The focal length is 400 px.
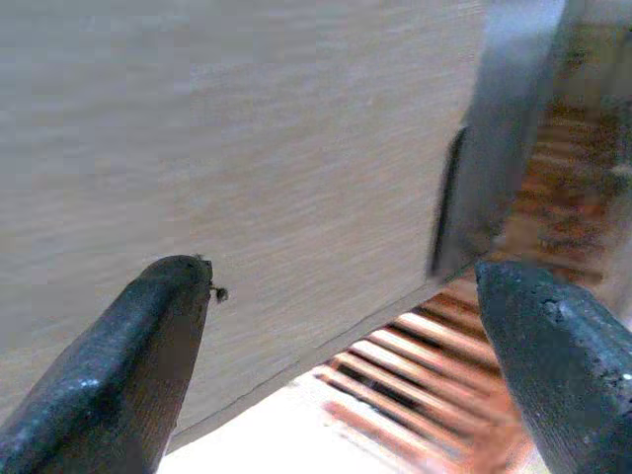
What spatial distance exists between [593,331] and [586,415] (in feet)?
0.042

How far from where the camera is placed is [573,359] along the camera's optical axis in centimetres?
6.4

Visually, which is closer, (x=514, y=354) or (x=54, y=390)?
(x=54, y=390)

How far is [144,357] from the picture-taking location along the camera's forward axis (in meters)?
0.064

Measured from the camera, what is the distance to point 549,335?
0.070 meters

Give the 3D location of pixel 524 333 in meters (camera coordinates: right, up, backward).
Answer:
(0.041, -0.020, -0.078)

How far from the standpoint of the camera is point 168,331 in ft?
0.238

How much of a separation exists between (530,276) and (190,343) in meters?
0.071

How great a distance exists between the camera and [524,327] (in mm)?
78

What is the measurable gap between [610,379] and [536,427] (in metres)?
0.024

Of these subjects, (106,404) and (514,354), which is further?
(514,354)

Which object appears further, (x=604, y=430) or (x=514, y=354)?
(x=514, y=354)

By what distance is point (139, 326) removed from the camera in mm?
65

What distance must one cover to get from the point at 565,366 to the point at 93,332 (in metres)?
0.077

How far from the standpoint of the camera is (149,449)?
0.067 m

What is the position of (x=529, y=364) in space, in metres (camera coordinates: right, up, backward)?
(0.041, -0.025, -0.077)

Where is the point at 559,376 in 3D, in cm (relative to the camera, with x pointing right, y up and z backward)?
(4.1, -2.4, -6.8)

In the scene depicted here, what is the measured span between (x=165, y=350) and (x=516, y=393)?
2.78 inches

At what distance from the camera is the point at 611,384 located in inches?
2.24

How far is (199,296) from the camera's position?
3.59 inches
